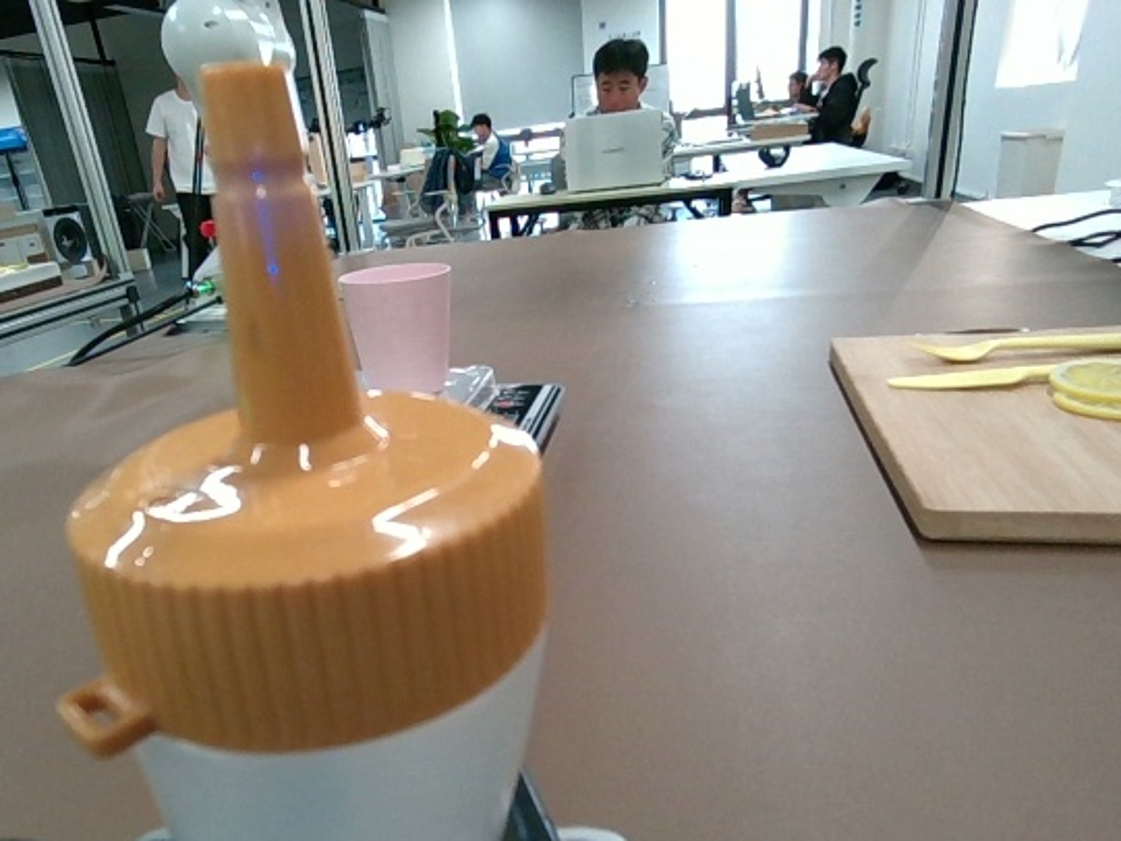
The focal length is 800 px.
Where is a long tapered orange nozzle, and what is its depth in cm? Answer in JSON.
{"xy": [299, 398], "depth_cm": 8.8}
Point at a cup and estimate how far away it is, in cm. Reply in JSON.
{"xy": [396, 305], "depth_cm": 52.3}
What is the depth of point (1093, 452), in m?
0.409
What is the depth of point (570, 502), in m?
0.468
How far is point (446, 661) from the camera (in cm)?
8.4
